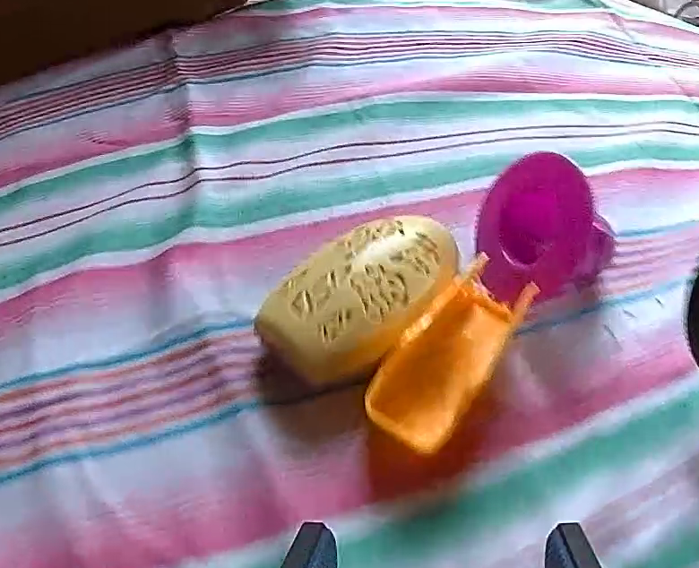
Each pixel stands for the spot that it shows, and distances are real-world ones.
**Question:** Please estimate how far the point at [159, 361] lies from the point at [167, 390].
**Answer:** 1.1 centimeters.

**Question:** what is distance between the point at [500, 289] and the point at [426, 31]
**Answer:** 20.3 centimeters.

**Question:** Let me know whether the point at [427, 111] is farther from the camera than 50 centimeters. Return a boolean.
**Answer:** False

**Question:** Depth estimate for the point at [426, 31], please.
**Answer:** 31.7 centimeters.

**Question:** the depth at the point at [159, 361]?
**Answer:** 17.0 centimeters.

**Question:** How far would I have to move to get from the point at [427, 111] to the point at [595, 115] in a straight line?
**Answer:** 10.3 centimeters.

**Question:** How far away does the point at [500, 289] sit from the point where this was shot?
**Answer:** 19.3 centimeters.

